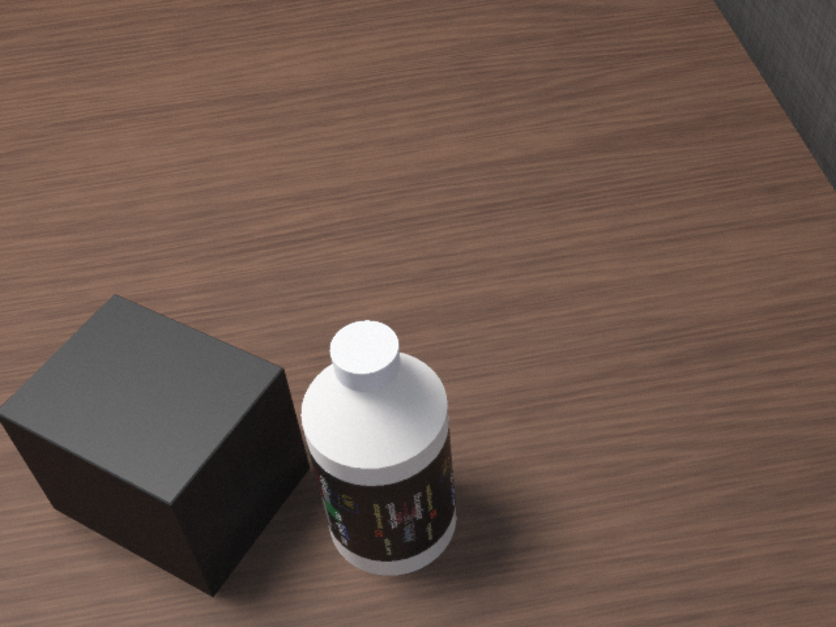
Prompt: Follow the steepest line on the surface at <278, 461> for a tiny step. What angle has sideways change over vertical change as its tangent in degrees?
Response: ~0°.

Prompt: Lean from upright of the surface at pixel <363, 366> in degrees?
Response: ~88°.

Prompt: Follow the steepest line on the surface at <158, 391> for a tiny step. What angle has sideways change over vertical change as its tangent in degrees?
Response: ~90°.

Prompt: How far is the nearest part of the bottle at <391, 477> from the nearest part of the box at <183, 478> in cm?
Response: ~2.3 centimeters.

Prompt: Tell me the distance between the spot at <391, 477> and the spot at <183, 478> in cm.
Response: ~9.6 centimeters.

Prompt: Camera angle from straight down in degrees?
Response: ~42°.

